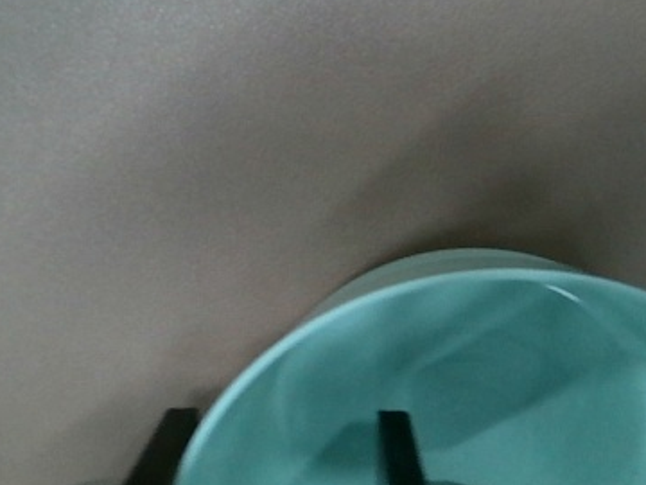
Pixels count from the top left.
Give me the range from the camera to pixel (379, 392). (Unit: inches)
Roughly 6.4 in.
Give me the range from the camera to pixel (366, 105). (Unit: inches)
Roughly 5.7 in.
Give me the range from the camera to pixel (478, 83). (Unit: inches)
Roughly 5.7 in.
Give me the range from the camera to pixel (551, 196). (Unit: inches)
Roughly 5.9 in.
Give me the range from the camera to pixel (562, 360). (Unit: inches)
Roughly 6.2 in.
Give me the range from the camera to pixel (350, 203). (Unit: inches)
Roughly 6.0 in.
